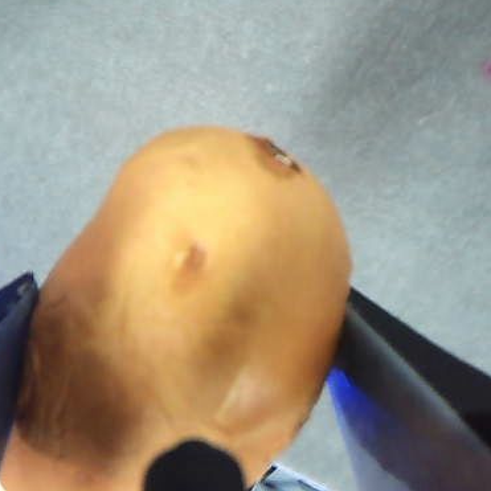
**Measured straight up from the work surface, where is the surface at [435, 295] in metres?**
0.000 metres

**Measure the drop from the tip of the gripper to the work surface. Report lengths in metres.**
0.211 metres

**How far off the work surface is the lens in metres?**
0.342 metres

